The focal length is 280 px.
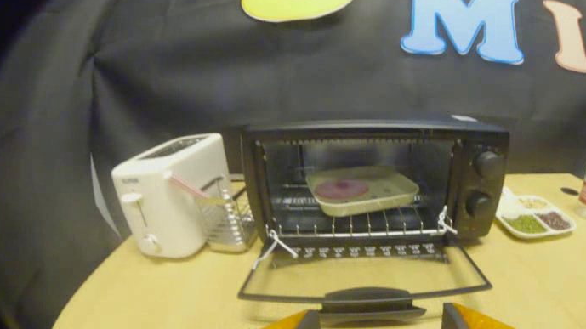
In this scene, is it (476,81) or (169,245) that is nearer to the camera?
(169,245)

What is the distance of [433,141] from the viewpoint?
30.1 cm

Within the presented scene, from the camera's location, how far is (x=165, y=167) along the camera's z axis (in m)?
0.363

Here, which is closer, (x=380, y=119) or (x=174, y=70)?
(x=380, y=119)

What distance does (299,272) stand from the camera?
0.350 metres

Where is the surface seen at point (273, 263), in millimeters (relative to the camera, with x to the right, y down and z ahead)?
(-35, 161, 377)

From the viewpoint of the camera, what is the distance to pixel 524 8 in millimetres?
452

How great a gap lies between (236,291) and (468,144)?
379 mm

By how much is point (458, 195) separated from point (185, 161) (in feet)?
1.340

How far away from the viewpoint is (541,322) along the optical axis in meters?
0.156

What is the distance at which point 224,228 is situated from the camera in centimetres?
41.8

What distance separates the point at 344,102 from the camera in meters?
0.625

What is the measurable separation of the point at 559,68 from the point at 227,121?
96.2cm

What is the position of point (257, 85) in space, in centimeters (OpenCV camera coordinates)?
(-9.6, -21.7, 64.1)

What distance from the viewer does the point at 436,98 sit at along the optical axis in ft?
1.912

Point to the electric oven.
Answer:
(372, 178)

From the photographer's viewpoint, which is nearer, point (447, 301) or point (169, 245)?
point (447, 301)

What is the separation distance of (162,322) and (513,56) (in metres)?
0.978
